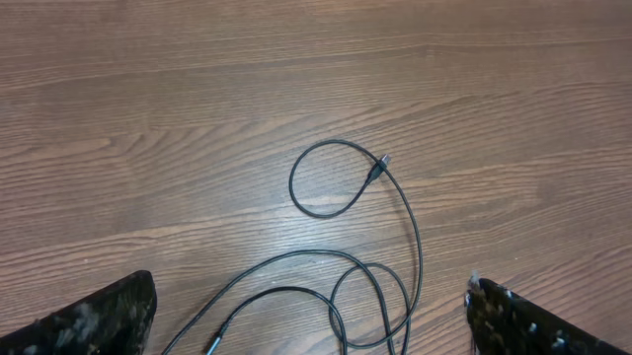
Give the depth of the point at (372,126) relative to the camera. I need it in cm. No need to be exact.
48 cm
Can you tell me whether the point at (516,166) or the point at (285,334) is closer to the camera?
the point at (285,334)
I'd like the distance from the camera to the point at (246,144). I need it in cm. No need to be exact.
43 cm
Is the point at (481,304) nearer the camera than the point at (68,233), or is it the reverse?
the point at (481,304)
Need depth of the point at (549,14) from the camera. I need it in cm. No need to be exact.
62 cm
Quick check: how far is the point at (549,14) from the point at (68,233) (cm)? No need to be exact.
87 cm
